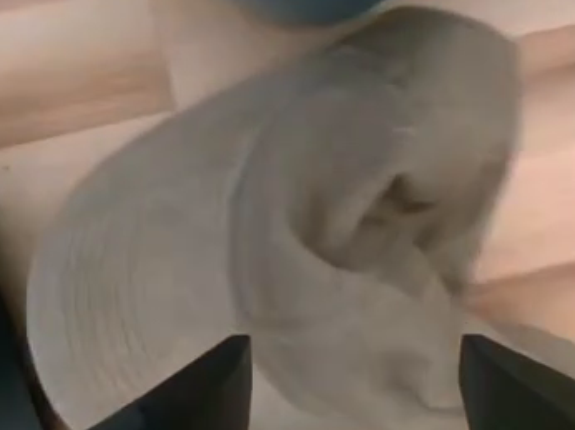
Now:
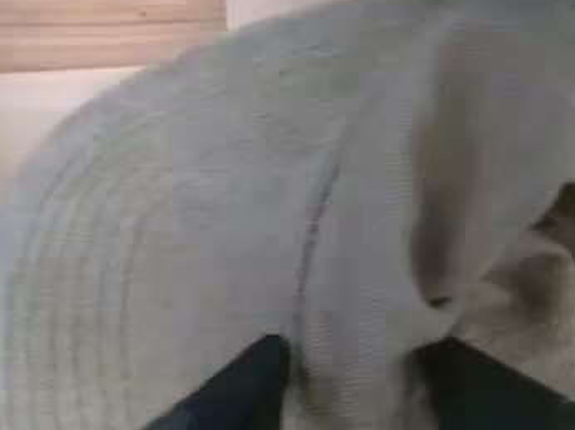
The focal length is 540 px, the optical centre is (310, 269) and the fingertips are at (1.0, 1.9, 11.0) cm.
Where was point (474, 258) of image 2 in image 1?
[343, 226]
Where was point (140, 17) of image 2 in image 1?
[108, 92]
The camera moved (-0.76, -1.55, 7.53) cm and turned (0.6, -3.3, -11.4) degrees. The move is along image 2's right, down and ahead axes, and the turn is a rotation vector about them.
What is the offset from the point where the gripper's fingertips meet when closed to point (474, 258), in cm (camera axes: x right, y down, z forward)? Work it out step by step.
Match in image 1: (343, 226)
Lens distortion: small
Corrected for the turn = (343, 226) rotated by (-0.6, 3.3, 11.4) degrees = (381, 242)
Parallax in x = 381 - 474 = -93 px
Pixels from centre = 381 - 310 = 71 px
Depth = (focal length × move right - pixels from centre × move ahead) / parallax = (540 × (-0.76) - 71 × 7.53) / (-93) = (-410.4 - 534.63) / (-93) = -945.03 / (-93) = 10.2 cm
Right of the camera = (x - centre x) × depth / focal length = (474 - 310) × 10.2 / 540 = 3.1 cm
Down from the camera = (y - centre y) × depth / focal length = (258 - 269) × 10.2 / 540 = -0.2 cm
Offset = (right, down, depth) - fingertips = (3.1, -0.2, 10.2) - (1.0, 1.9, 11.0) = (2.1, -2.1, -0.8) cm
Between the fingers? no
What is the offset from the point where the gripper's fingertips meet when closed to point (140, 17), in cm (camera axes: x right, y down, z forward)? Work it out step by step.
Match in image 1: (108, 92)
Lens distortion: small
Corrected for the turn = (108, 92) rotated by (-0.6, 3.3, 11.4) degrees = (180, 69)
Parallax in y = 69 - 17 = 52 px
Pixels from centre = 69 - 269 = -200 px
Depth = (focal length × move down - pixels from centre × move ahead) / parallax = (540 × (-1.55) - (-200) × 7.53) / 52 = (-837 - (-1506)) / 52 = 669 / 52 = 12.9 cm
Right of the camera = (x - centre x) × depth / focal length = (140 - 310) × 12.9 / 540 = -4.1 cm
Down from the camera = (y - centre y) × depth / focal length = (17 - 269) × 12.9 / 540 = -6.0 cm
Offset = (right, down, depth) - fingertips = (-4.1, -6.0, 12.9) - (1.0, 1.9, 11.0) = (-5.1, -7.9, 1.9) cm
Between the fingers? no
